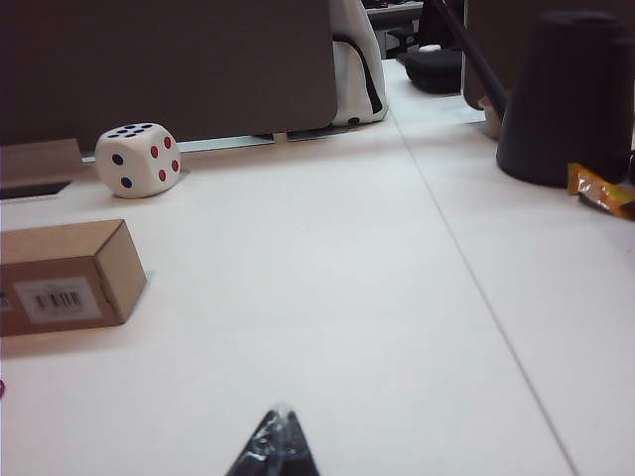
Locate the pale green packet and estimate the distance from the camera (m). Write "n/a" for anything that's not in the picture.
n/a

Looking at this photo, what's the depth of the dark cone-shaped container, in m? Write "n/a" for anything that's not in the picture.
about 0.47 metres

